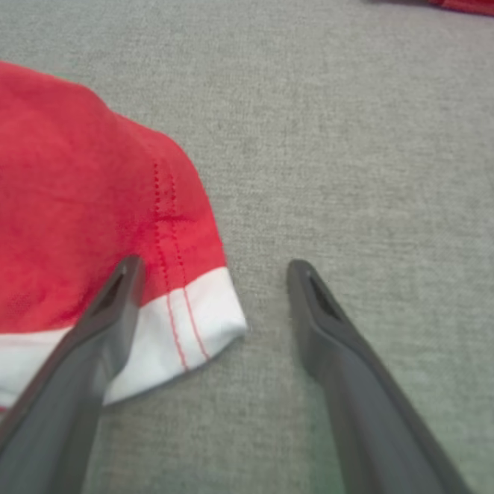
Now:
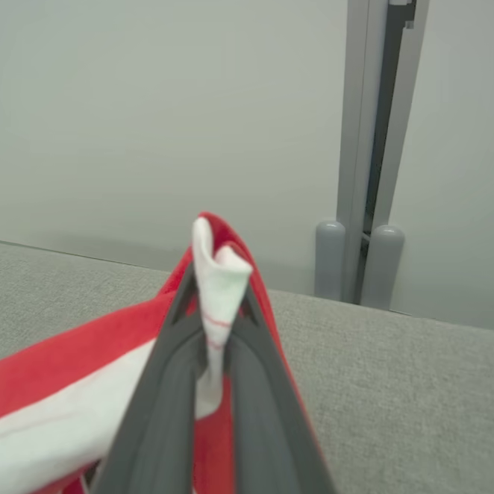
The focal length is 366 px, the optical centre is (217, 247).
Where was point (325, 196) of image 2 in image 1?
out of view
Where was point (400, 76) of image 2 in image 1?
out of view
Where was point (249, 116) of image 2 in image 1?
out of view
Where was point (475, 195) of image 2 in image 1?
out of view
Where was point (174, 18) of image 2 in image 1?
out of view
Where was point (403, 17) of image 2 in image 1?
out of view
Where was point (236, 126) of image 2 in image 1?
out of view
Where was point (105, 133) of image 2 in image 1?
out of view
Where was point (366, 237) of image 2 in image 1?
out of view
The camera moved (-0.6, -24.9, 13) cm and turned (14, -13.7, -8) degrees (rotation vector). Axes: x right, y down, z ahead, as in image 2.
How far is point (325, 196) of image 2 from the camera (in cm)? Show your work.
In image 1: out of view, so can't triangulate
Depth ≈ 47.1 cm
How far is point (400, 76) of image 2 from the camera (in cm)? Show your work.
In image 1: out of view, so can't triangulate
Depth ≈ 35.6 cm
